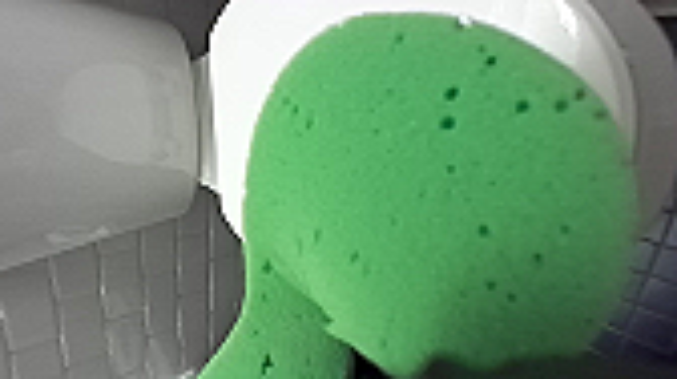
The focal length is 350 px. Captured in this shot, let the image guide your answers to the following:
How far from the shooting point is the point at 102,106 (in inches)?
19.83

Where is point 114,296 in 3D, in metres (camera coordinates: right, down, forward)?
(-0.477, 0.231, 0.780)

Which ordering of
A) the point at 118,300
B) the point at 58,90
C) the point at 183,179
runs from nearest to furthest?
the point at 58,90, the point at 183,179, the point at 118,300

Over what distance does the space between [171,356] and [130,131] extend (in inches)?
26.40

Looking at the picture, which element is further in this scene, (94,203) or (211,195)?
(211,195)

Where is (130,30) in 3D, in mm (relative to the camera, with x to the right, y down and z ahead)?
(-298, -245, 527)

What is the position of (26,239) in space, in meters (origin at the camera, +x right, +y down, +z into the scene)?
(-0.422, 0.066, 0.487)

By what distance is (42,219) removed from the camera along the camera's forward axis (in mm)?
490

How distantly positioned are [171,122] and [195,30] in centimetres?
27.3

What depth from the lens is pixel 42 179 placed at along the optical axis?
1.553ft

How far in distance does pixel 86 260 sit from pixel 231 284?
0.37m

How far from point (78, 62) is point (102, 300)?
52.5cm

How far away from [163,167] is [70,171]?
0.13m

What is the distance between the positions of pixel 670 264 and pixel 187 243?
915 millimetres

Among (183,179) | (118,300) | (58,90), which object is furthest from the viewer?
(118,300)

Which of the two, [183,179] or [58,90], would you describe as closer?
[58,90]

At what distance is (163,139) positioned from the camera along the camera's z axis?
56.6cm

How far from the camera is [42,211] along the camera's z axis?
486mm

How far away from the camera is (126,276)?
2.578ft

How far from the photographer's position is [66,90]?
472mm

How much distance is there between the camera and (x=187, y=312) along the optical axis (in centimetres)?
92.2

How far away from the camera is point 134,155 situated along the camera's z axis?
1.796 feet
